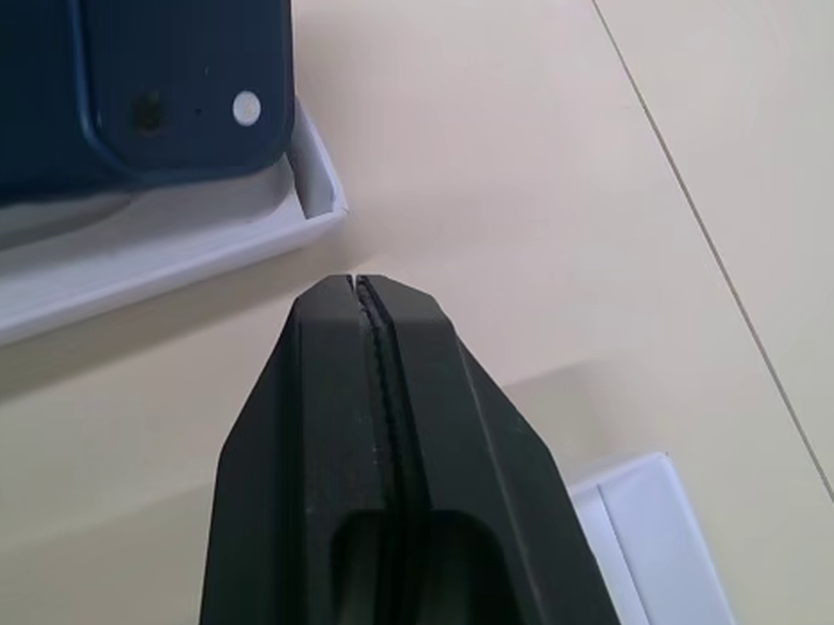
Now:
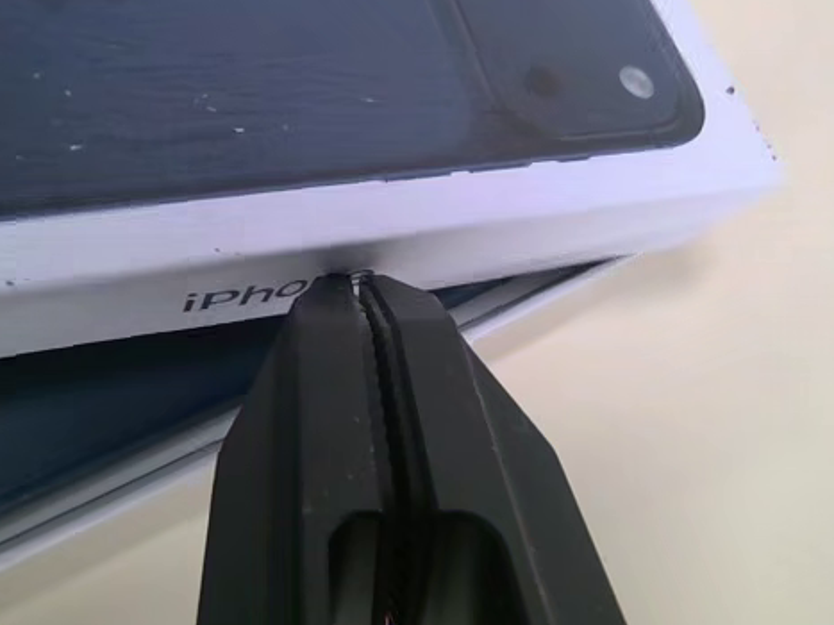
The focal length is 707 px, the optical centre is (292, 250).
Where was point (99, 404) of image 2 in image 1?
out of view
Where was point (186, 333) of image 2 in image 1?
out of view
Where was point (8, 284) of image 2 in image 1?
out of view
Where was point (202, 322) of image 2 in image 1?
out of view
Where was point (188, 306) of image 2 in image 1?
out of view
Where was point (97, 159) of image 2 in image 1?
out of view
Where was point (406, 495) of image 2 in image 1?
on the gripper
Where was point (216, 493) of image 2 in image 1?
on the gripper
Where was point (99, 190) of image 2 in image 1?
out of view
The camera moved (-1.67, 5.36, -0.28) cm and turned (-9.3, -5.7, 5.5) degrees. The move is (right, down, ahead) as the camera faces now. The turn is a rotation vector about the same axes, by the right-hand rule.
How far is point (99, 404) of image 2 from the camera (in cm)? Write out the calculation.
Same point in image 1: out of view, so can't triangulate
Depth: about 10.3 cm
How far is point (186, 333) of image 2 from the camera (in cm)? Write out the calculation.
Same point in image 1: out of view, so can't triangulate
Depth: about 10.9 cm
